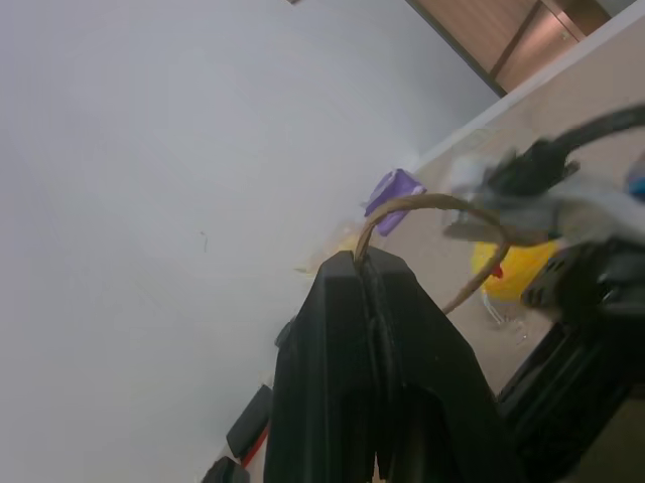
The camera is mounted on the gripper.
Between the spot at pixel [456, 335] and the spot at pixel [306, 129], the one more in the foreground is the spot at pixel [456, 335].
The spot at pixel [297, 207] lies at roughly 78.6 centimetres from the camera.
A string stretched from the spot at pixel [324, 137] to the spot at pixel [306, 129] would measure 4.0 centimetres.
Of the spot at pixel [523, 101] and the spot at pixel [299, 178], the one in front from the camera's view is the spot at pixel [523, 101].
